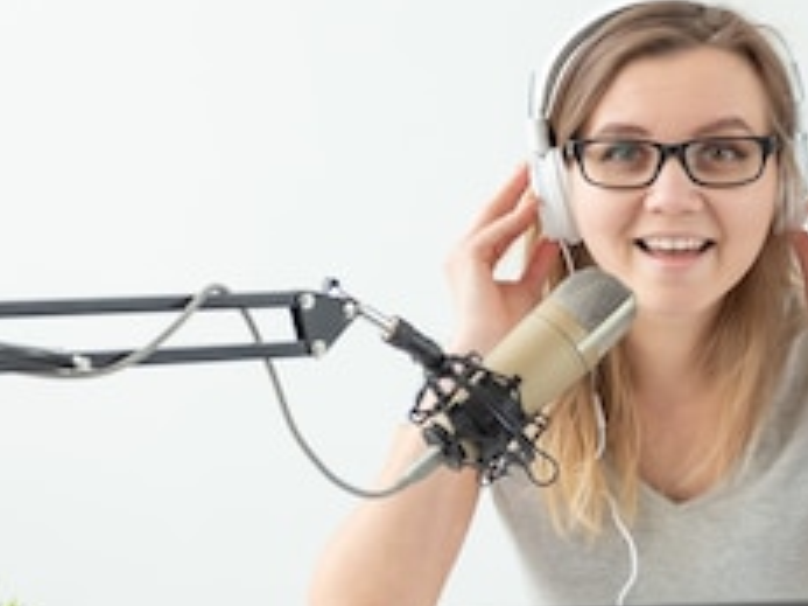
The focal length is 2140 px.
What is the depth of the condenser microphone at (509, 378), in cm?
124.8
